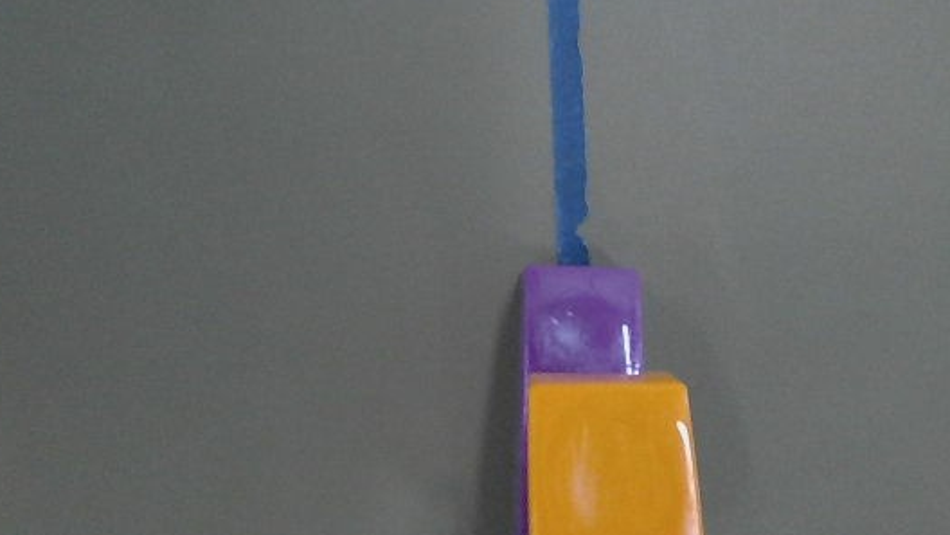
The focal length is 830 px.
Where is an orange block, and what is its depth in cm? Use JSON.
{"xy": [614, 498], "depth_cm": 15.3}
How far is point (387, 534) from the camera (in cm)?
23.4
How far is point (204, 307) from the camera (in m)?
0.236
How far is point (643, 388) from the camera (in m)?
0.164
